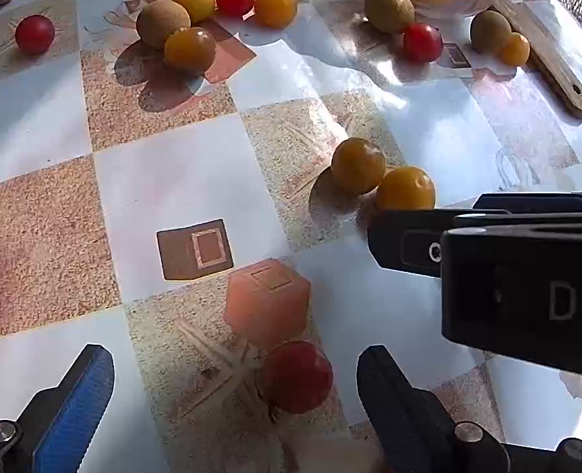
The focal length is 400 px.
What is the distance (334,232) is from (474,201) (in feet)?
0.231

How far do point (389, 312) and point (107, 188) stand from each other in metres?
0.118

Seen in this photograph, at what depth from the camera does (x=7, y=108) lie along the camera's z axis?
0.151 meters

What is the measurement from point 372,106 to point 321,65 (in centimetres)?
3.2

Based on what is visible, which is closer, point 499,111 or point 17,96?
point 17,96

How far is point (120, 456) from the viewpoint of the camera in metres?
0.114

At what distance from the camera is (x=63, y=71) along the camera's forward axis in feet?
0.532

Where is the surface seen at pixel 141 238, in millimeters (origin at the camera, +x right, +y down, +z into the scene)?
(-55, 1, 141)

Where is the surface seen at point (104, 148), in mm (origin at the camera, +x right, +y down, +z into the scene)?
(-76, -37, 151)

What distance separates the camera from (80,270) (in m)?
0.133

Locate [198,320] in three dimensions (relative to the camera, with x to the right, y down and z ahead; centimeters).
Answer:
(-3.2, 2.9, 13.5)

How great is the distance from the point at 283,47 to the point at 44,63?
0.122 metres

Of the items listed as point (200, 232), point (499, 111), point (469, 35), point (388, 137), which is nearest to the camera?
point (200, 232)

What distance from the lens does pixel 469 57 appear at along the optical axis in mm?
206

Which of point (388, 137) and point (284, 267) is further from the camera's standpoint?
point (388, 137)

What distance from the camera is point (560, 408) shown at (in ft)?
0.470

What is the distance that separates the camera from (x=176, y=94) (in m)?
0.165

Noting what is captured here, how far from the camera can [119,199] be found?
0.145m

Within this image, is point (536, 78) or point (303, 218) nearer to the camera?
point (303, 218)

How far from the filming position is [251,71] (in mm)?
175

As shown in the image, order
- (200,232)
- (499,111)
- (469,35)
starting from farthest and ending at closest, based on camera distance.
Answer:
(469,35) → (499,111) → (200,232)

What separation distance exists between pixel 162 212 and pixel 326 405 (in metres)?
0.092

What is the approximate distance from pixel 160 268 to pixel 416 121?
13.2cm
